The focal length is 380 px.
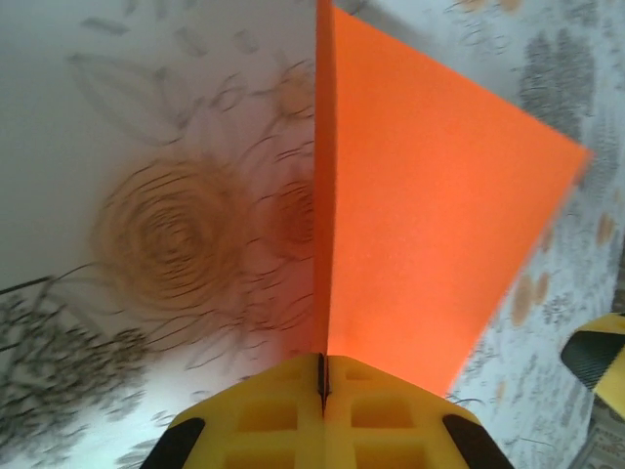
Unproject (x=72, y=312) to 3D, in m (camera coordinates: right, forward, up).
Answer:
(-0.054, 0.083, -0.017)

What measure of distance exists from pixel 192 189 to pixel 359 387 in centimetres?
6.2

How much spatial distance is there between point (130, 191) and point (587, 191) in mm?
393

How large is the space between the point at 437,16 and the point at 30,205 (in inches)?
6.26

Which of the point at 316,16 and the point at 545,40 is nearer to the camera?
the point at 316,16

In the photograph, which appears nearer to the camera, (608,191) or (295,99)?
(295,99)

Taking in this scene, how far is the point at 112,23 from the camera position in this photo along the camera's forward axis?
0.08 metres

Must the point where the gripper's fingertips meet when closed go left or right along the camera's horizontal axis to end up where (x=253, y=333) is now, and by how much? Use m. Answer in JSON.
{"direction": "left", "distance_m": 0.021}

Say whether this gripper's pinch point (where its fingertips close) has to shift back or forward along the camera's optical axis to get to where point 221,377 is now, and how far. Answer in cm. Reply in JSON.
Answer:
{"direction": "forward", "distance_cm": 1.8}

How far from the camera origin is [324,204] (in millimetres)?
120

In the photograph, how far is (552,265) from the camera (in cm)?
31.0

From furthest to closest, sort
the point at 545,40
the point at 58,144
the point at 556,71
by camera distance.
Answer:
the point at 556,71 → the point at 545,40 → the point at 58,144

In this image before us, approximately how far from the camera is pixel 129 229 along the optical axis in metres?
0.09

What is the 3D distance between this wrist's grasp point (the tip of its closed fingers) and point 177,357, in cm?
4.0

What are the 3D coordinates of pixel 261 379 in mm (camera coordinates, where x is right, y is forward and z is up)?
(-11, 77, -29)

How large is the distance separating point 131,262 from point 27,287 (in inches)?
0.80

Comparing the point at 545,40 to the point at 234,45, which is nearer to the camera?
the point at 234,45

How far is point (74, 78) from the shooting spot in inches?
3.03

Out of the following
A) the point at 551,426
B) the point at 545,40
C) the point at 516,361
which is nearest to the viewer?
the point at 545,40

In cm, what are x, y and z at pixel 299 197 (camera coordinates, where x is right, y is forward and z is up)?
(-0.5, 12.1, 1.2)

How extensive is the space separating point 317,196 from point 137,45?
0.207ft

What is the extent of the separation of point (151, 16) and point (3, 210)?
52 mm

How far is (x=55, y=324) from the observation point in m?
0.08

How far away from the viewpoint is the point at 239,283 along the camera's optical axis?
0.11 meters

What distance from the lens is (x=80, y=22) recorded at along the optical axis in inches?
3.00

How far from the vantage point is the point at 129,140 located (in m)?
0.09

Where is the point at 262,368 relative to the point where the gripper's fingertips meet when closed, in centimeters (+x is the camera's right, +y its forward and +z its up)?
(-1.9, 2.8, -0.8)
